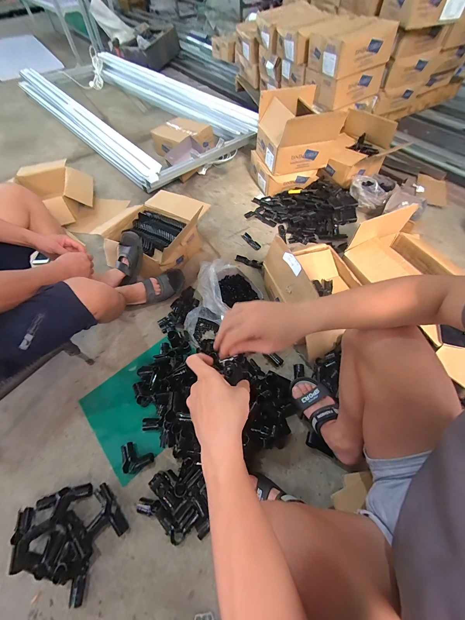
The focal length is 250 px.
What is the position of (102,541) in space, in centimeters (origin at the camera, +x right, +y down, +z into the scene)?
(-33.0, 58.7, 63.3)

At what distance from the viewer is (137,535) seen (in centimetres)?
64.0

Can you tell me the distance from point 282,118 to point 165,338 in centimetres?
109.3

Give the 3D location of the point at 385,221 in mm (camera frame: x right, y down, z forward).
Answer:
(548, -319, 894)

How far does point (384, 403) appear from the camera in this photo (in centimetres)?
43.5

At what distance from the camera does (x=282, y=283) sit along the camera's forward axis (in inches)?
33.66

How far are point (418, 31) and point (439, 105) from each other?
751mm

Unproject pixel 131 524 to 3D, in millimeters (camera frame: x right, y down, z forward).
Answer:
(-265, 561, 652)

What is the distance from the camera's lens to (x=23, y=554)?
0.609 metres

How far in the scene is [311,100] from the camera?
1.294 metres

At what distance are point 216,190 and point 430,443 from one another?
4.745 ft

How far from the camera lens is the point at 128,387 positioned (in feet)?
2.752

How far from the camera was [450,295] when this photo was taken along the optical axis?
1.169 feet

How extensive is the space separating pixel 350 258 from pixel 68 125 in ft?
7.360

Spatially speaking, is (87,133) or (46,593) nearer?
(46,593)

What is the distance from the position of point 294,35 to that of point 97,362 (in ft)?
5.958

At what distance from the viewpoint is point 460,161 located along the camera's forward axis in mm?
1435

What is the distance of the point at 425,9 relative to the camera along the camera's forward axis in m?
1.149

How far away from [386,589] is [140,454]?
2.103 ft

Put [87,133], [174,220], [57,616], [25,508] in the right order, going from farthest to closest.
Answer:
[87,133] > [174,220] > [25,508] > [57,616]

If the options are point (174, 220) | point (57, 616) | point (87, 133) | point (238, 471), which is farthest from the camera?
point (87, 133)

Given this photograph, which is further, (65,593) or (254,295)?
(254,295)

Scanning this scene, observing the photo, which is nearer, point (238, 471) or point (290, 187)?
point (238, 471)
